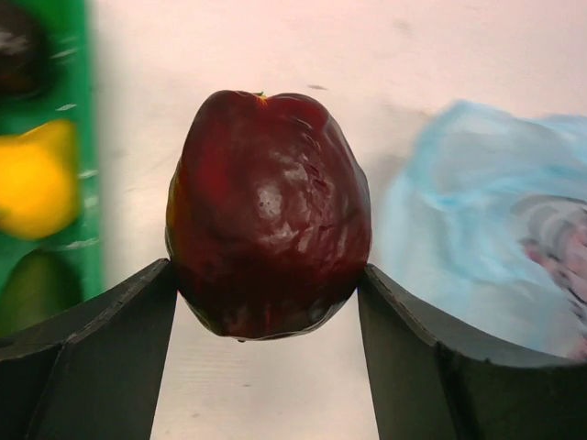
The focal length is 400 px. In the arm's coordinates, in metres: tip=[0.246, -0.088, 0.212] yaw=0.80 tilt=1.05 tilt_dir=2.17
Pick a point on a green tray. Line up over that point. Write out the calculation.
Green tray: pixel (18, 115)
Spot straight below the gripper: (266, 270)
Offset right in the picture ≈ -0.143 m
Offset up in the picture ≈ 0.122 m
Picture right, in the arm's axes = (cos(yaw), sin(yaw)) = (cos(0.80), sin(0.80)) = (0.697, 0.717)
Picture up, in the arm's axes = (-sin(yaw), cos(yaw)) = (-0.717, 0.697)
Move = offset right × picture right + offset up × picture up = -0.143 × (0.697, 0.717) + 0.122 × (-0.717, 0.697) = (-0.187, -0.017) m
Goal = tip + move = (0.246, -0.088) + (-0.187, -0.017) = (0.059, -0.105) m
Distance to move = √((-0.187)² + (-0.017)²) = 0.188 m
Lined up before moving (within 0.02 m)? 0.188 ≥ 0.02, so no
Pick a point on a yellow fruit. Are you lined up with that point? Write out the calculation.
Yellow fruit: pixel (16, 170)
Spot straight below the gripper: (266, 270)
Offset right in the picture ≈ -0.123 m
Offset up in the picture ≈ 0.063 m
Picture right, in the arm's axes = (cos(yaw), sin(yaw)) = (cos(0.80), sin(0.80)) = (0.697, 0.717)
Picture up, in the arm's axes = (-sin(yaw), cos(yaw)) = (-0.717, 0.697)
Move = offset right × picture right + offset up × picture up = -0.123 × (0.697, 0.717) + 0.063 × (-0.717, 0.697) = (-0.131, -0.044) m
Goal = tip + move = (0.246, -0.088) + (-0.131, -0.044) = (0.115, -0.132) m
Distance to move = √((-0.131)² + (-0.044)²) = 0.138 m
Lined up (within 0.02 m)? 0.138 ≥ 0.02, so no
